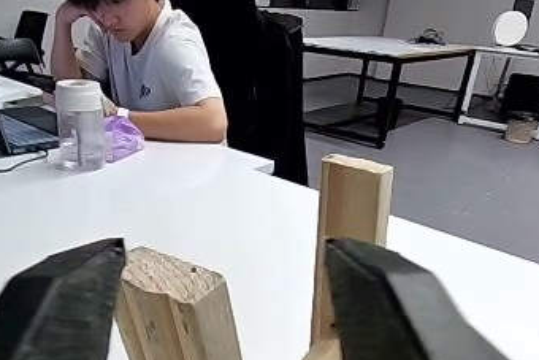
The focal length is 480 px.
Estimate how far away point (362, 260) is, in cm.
8.1
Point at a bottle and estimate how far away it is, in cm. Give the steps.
Pixel: (76, 97)
Edge pixels: (77, 80), (84, 169)
Size in pixels = √((84 − 77)² + (169 − 80)²) = 89 px
Actual size ≈ 15.3 cm
Depth = focal length × actual size ÷ size in pixels = 480 × 15.3 ÷ 89 = 82.5 cm
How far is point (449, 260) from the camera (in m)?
0.624
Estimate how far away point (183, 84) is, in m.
1.037
